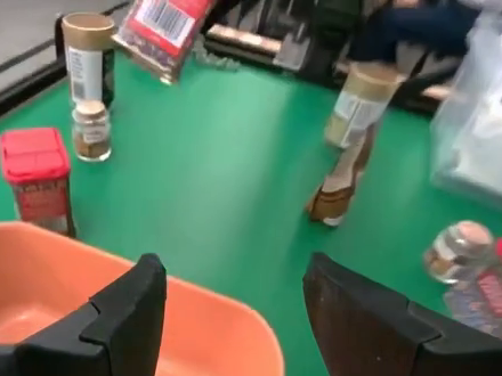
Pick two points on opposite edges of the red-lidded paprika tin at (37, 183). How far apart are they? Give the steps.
Real size ≈ 4.0 cm
Edges: (12, 186), (68, 181)
Size in pixels = √((68 − 12)² + (186 − 181)²) = 56 px
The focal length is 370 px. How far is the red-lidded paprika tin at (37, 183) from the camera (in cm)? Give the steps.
Distance from the camera = focal length × real size ÷ size in pixels = 370 × 4.0 ÷ 56 = 26.4 cm
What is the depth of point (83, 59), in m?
0.439
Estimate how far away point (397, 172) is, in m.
0.514
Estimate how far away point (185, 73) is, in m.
0.636
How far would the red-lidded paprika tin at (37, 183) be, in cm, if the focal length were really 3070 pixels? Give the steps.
Distance from the camera = focal length × real size ÷ size in pixels = 3070 × 4.0 ÷ 56 = 219.3 cm
